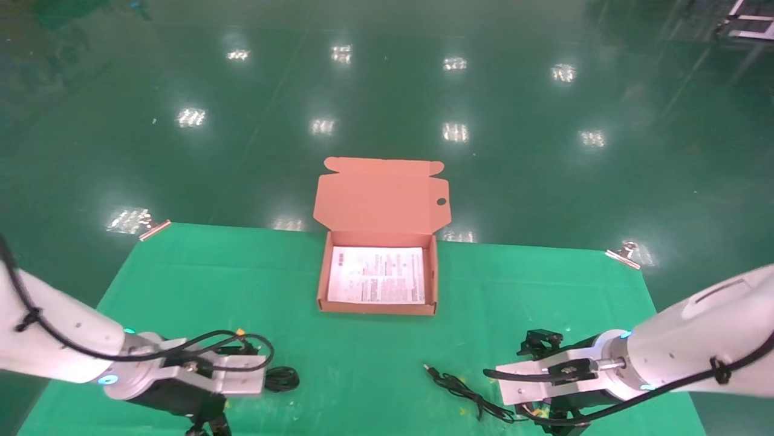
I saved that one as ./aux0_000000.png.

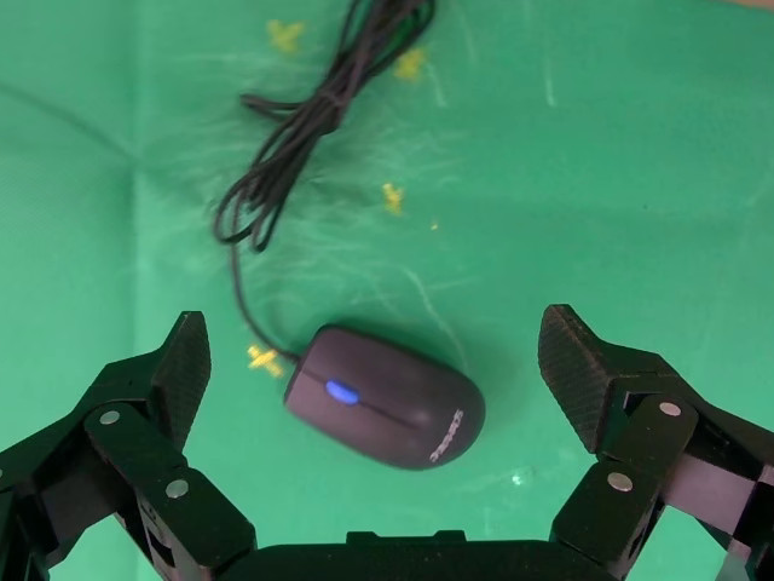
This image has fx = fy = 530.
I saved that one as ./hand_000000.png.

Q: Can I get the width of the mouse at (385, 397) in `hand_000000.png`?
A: About 0.061 m
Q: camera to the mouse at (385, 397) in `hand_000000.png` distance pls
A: About 0.265 m
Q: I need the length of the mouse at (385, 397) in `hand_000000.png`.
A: About 0.103 m
